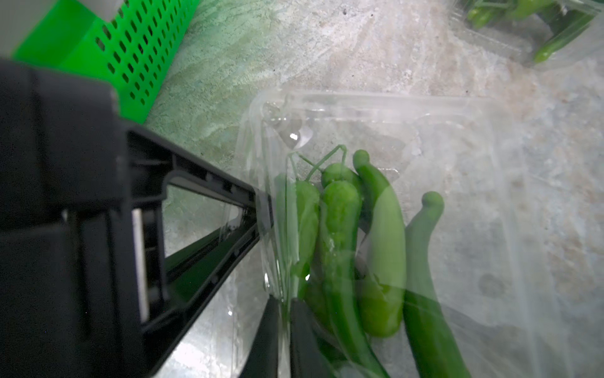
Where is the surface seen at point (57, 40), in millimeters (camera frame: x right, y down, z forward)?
(-90, -54, 82)

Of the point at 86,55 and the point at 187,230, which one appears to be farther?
the point at 187,230

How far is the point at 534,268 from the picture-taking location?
0.152m

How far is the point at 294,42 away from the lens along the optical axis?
200 mm

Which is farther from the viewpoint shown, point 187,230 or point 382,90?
point 382,90

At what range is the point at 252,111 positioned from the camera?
0.180m

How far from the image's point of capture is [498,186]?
0.168 meters

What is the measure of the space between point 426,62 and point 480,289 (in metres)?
0.183

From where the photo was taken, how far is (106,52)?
112 mm

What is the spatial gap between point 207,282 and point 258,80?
0.165 metres

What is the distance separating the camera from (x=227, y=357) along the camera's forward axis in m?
0.134

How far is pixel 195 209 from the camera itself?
0.517 feet

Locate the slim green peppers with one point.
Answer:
[382,249]

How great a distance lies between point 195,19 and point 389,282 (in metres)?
0.260

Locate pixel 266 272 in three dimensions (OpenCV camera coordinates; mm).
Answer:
(-15, 52, 142)

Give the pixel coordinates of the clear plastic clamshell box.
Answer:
(458, 140)

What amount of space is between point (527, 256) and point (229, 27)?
30.3 cm

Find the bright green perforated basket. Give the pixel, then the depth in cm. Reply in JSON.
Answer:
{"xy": [131, 52], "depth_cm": 13.1}

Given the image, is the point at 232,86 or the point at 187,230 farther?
the point at 232,86

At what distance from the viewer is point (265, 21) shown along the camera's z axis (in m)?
0.206
